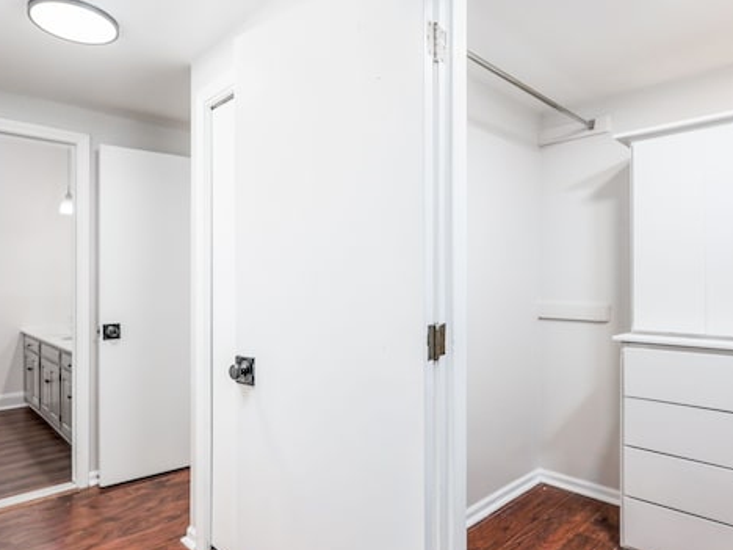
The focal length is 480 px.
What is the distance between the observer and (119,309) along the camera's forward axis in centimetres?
315

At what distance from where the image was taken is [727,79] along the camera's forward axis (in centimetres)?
240

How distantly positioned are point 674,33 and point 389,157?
70.6 inches

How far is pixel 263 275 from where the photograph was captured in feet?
5.06

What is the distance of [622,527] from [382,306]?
1.96 m

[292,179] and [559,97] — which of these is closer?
[292,179]

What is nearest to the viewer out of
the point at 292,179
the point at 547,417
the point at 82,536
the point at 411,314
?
the point at 411,314

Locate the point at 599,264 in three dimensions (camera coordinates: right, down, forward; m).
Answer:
(1.40, -0.07, 2.88)

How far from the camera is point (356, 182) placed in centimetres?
125

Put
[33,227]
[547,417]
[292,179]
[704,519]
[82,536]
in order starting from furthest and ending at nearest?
[33,227]
[547,417]
[82,536]
[704,519]
[292,179]

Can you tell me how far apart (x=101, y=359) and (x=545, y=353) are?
282 centimetres

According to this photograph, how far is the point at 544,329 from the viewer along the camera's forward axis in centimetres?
312

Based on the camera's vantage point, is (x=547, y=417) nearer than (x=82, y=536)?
No

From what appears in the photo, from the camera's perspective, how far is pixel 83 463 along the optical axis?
305 centimetres

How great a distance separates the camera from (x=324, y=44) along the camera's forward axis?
4.39ft

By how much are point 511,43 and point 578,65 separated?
17.8 inches

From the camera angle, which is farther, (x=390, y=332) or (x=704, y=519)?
(x=704, y=519)

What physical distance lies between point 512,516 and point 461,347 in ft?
6.40

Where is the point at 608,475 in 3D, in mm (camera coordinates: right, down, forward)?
(1437, 1189, 2815)

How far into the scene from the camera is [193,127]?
2458 millimetres

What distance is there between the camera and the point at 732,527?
1.94 metres

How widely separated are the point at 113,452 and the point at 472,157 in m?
2.82

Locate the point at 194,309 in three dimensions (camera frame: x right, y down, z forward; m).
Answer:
(-0.85, 0.17, 2.43)
